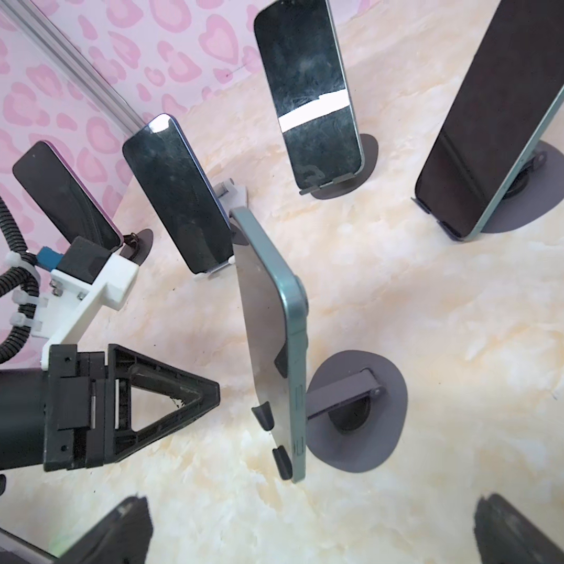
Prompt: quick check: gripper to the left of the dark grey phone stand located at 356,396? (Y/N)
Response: Y.

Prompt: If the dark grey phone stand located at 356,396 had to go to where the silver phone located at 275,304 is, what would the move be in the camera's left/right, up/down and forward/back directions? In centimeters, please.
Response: 4.4 to the left / 5.6 up / 11.3 back

